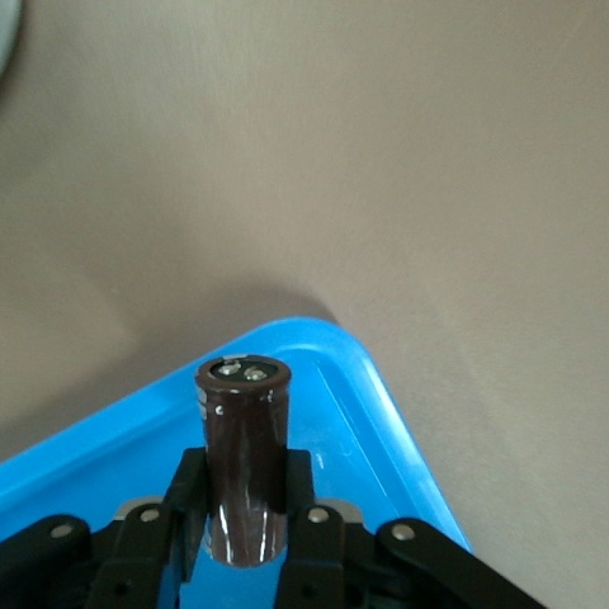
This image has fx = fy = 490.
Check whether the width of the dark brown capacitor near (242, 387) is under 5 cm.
Yes.

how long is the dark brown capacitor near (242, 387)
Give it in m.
Around 0.069 m, longest side.

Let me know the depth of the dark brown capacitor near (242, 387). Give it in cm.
Somewhere near 14.7 cm.

